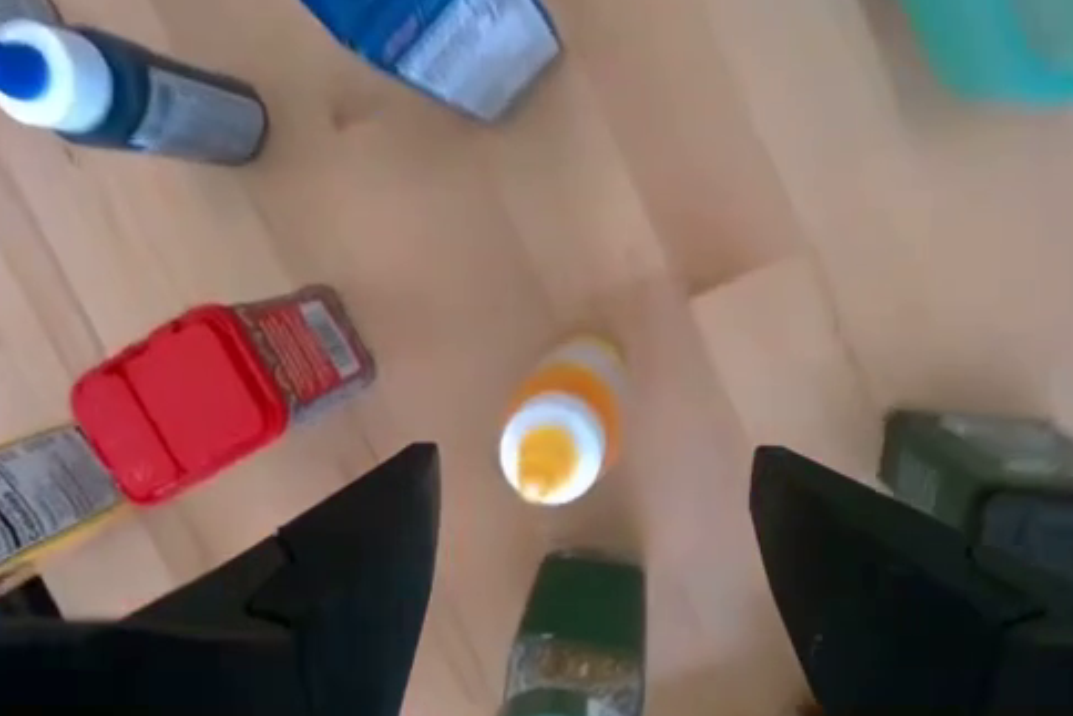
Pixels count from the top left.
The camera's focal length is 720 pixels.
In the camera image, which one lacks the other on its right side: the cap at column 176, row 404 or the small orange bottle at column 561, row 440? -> the small orange bottle
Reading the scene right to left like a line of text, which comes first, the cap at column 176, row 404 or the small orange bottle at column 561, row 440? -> the small orange bottle
